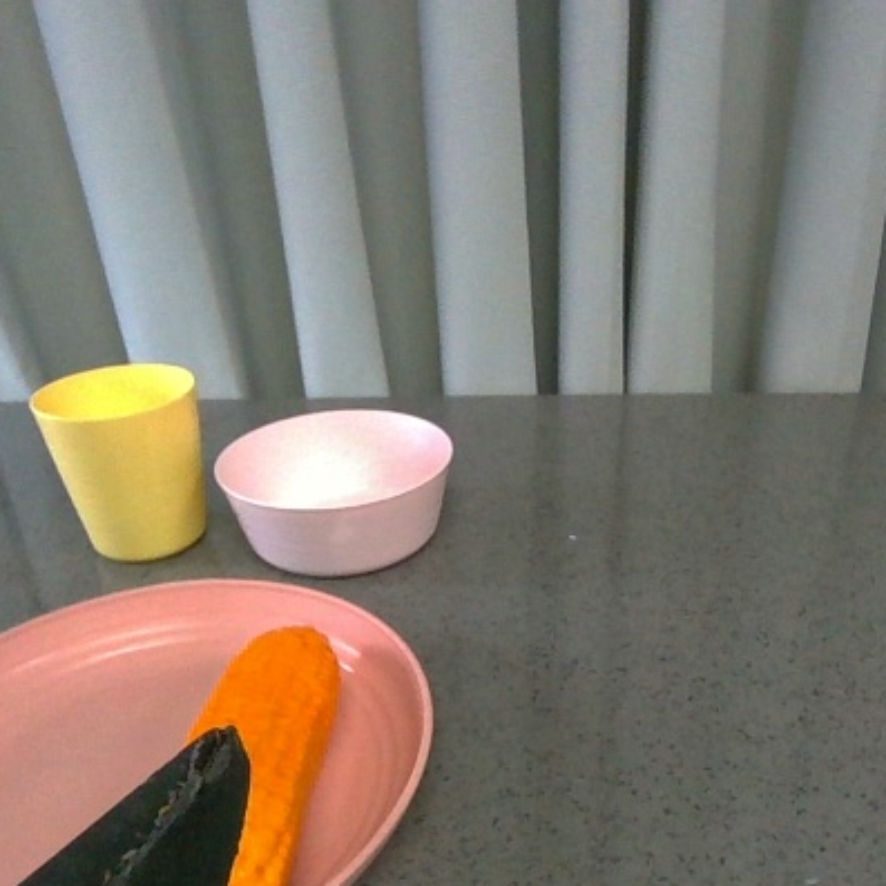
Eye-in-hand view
**Would sliding the orange corn rightward in the image start closing the horizontal gap to the cup?**
No.

**Counting pixel columns from the left edge, does the orange corn sit in a higher-numbered column than the cup?**
Yes.

